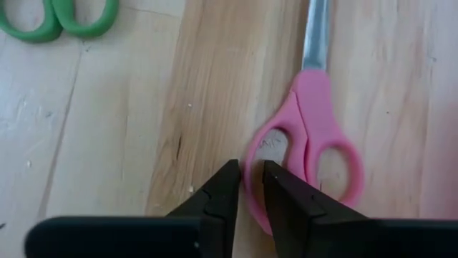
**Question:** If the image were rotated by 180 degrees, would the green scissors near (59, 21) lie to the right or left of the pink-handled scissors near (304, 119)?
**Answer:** right

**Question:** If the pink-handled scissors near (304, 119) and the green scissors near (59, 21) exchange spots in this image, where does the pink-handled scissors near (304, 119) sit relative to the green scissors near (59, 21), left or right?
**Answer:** left

